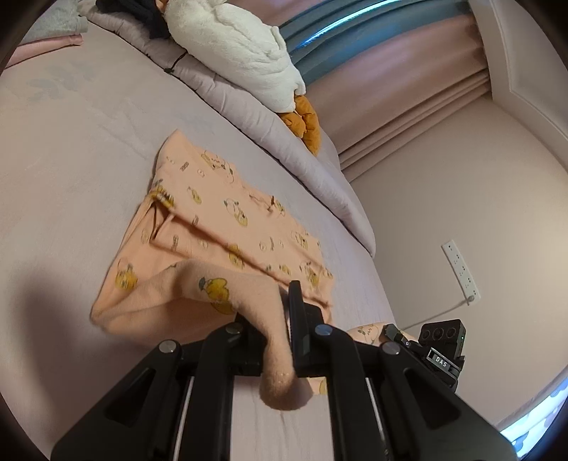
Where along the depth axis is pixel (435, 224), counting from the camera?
112.1 cm
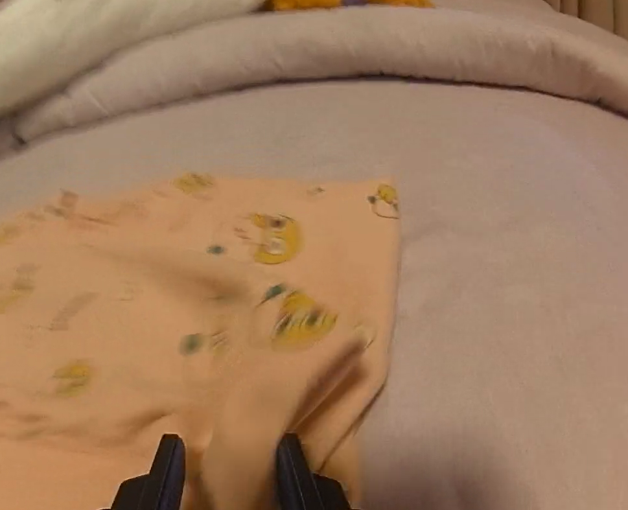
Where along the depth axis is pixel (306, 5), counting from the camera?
42.4 cm
